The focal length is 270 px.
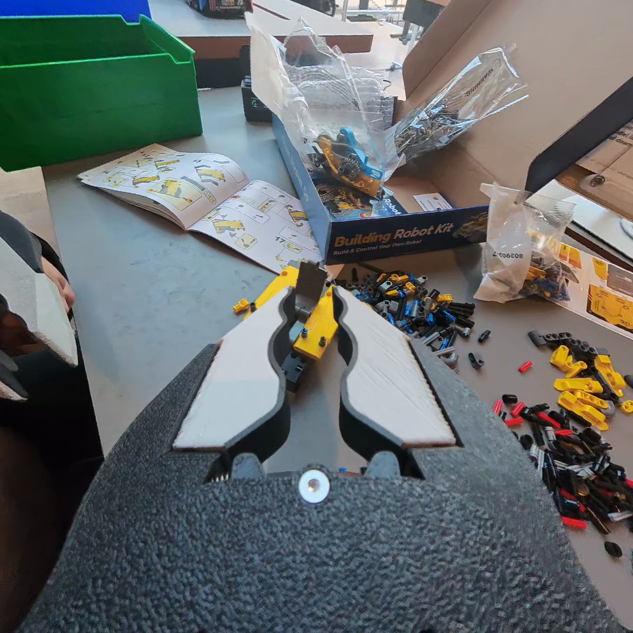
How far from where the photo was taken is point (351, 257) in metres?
0.301

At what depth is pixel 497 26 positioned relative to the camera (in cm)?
37.6

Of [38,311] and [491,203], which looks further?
[491,203]

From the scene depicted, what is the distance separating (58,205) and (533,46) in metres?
0.618

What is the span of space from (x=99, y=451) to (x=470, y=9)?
76.4 centimetres

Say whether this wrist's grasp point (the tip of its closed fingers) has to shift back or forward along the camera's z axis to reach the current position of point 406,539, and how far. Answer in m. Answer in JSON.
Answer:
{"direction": "back", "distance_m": 0.108}

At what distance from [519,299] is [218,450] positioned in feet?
1.153

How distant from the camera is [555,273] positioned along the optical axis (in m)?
0.276

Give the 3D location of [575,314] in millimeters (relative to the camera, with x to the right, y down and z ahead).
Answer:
(288, -2, 295)

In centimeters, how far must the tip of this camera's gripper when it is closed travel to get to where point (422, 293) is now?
17.7

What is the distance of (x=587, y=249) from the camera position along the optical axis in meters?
0.364

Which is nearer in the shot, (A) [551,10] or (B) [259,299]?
(B) [259,299]

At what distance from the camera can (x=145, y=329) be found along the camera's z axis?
9.44 inches

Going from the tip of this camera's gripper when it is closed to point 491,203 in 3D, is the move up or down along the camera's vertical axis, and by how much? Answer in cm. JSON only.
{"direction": "up", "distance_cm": 10.6}

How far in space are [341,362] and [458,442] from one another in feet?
0.577

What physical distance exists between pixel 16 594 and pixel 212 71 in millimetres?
791

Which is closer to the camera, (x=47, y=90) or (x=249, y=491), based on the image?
(x=249, y=491)

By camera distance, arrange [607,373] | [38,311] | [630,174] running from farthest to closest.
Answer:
[630,174] → [607,373] → [38,311]

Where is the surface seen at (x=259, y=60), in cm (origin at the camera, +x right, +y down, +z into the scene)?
(-6.3, -28.4, 29.5)

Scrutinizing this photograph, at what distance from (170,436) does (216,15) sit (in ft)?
3.006

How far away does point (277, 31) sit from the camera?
0.592m

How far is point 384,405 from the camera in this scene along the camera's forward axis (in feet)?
0.238

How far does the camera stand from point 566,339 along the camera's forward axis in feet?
0.870

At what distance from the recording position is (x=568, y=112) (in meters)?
0.291

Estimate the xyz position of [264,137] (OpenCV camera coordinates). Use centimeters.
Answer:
(-9.0, -31.1, 46.1)

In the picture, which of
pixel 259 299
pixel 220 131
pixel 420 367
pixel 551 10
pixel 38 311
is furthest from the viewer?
pixel 220 131

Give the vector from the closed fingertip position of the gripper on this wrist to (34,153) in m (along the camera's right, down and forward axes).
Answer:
(-0.365, -0.197, 0.192)
